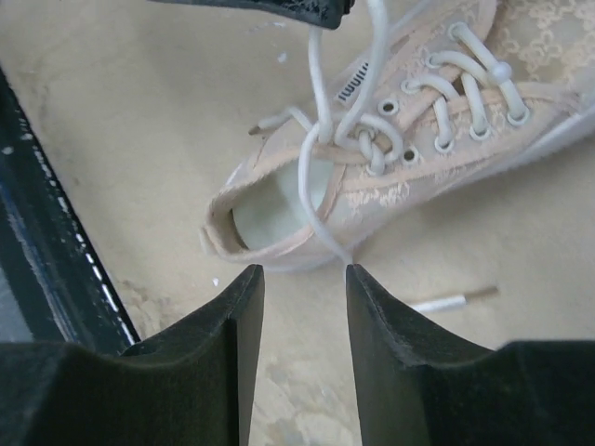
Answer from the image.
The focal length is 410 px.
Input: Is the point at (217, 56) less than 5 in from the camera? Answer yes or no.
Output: No.
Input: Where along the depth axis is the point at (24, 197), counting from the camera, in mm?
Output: 382 mm.
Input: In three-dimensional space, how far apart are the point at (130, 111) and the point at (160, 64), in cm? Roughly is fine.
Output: 5 cm.
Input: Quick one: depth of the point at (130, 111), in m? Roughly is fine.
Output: 0.32 m.
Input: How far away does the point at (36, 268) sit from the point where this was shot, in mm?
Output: 378 mm.
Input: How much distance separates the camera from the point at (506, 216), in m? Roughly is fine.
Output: 0.22 m.
